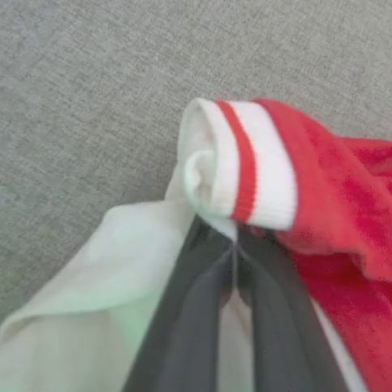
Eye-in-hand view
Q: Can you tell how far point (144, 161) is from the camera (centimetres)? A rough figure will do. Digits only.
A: 12
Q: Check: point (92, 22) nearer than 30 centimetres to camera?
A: yes
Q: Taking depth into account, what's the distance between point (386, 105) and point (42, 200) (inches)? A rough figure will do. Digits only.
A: 5
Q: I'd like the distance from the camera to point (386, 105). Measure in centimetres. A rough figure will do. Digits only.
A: 15
